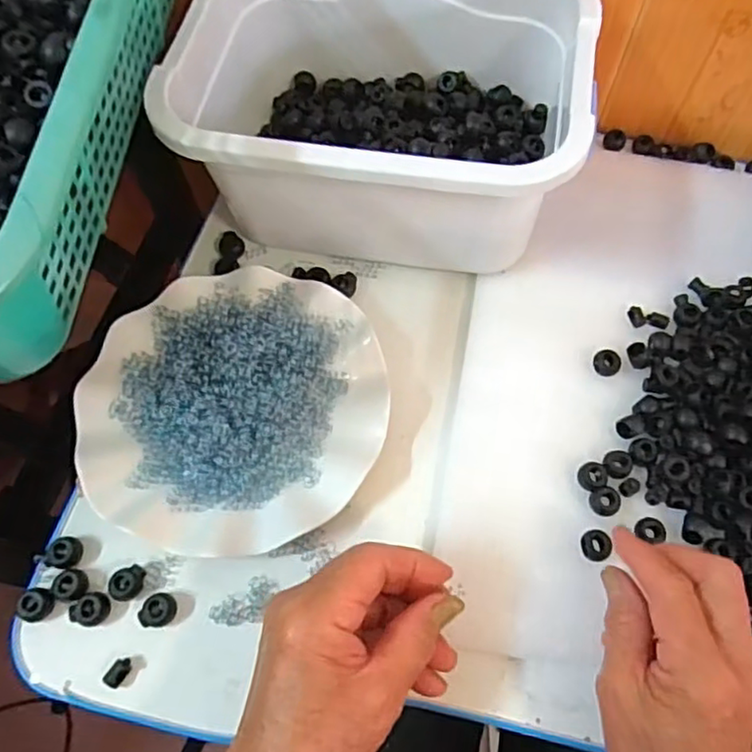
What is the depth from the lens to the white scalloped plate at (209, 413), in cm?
38.8
